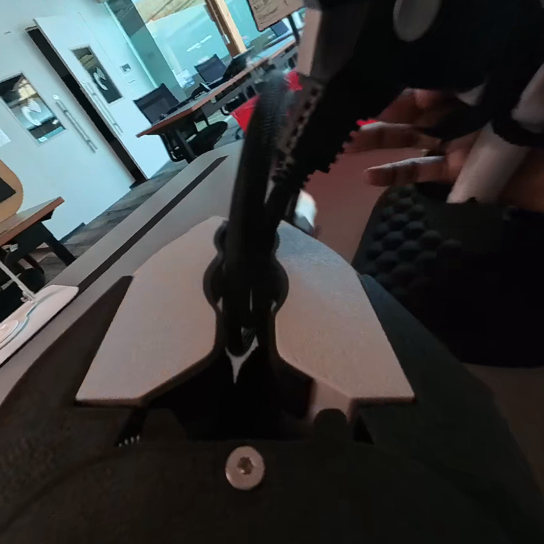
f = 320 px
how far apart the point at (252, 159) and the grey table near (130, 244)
0.54 meters.
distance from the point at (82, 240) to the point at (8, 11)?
3.02 meters.
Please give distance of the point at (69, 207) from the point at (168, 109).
2.32 meters.
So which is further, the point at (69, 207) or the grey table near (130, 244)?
The point at (69, 207).
